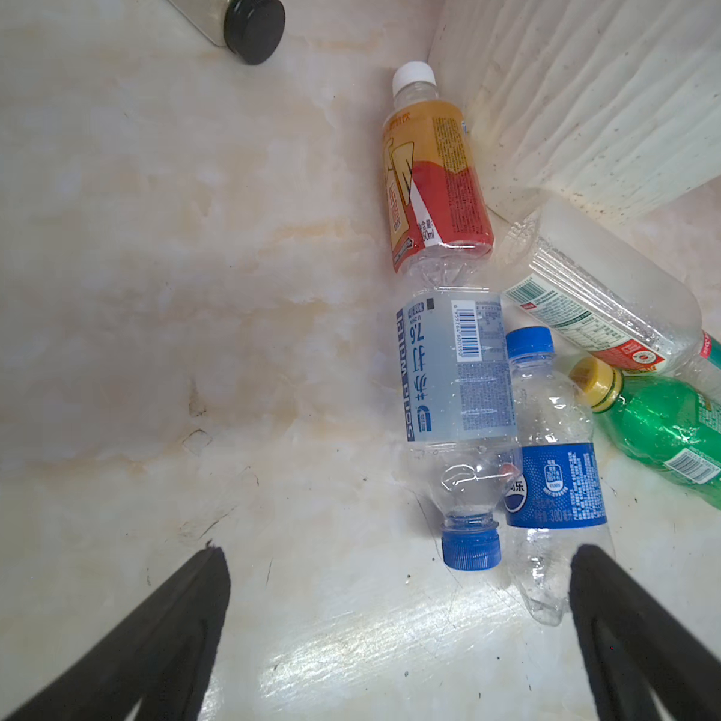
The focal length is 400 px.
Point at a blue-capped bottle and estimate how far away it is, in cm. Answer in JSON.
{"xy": [456, 386], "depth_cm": 20.9}
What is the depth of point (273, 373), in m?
0.240
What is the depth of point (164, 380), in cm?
22.3
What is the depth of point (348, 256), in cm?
26.7
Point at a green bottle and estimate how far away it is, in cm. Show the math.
Position in the image: (687, 443)
Endpoints: (662, 470), (706, 395)
Size in pixels = √((706 − 662)² + (470 − 395)²) = 87 px
True size ≈ 5.1 cm
Depth = focal length × true size / size in pixels = 400 × 5.1 / 87 = 23.4 cm
